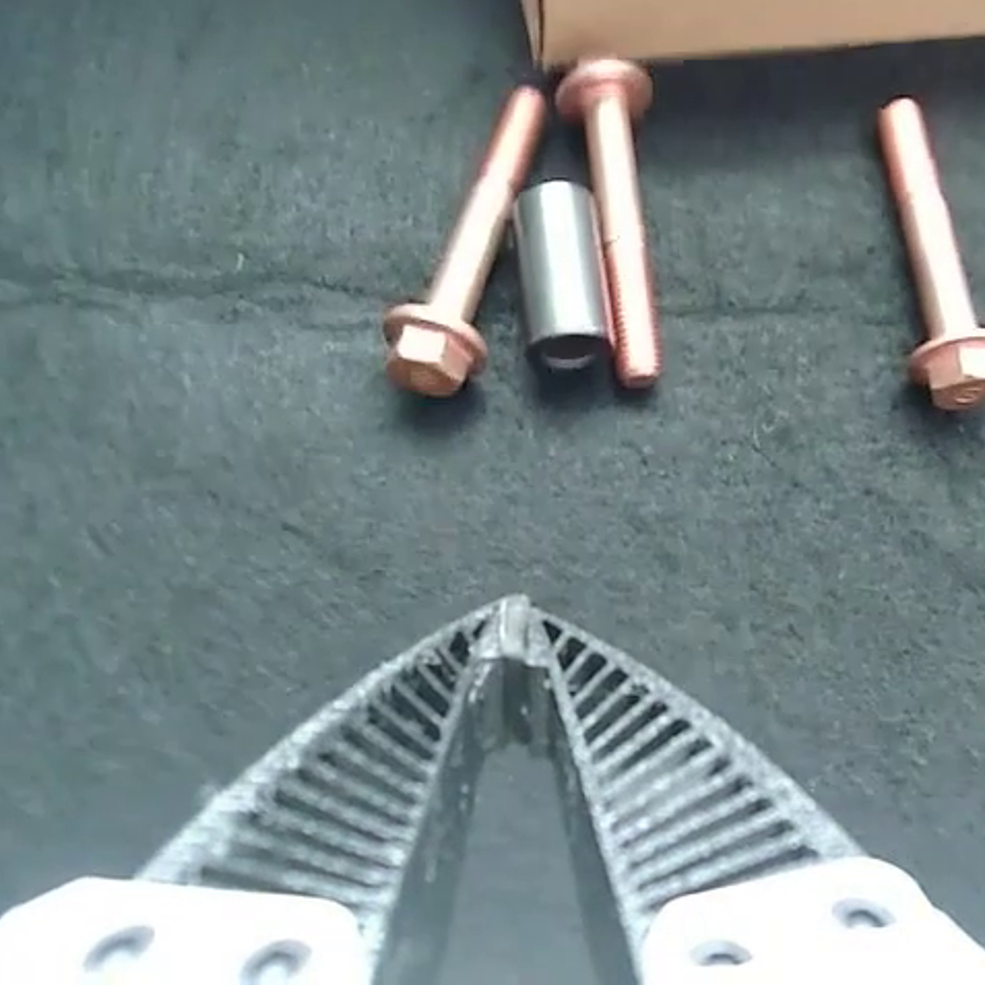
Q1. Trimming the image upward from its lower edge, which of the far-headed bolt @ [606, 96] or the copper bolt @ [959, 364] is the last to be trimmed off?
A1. the far-headed bolt

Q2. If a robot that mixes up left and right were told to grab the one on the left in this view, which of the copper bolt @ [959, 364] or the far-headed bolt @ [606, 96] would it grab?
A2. the copper bolt

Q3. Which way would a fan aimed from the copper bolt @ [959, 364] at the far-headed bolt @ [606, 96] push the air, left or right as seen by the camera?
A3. left

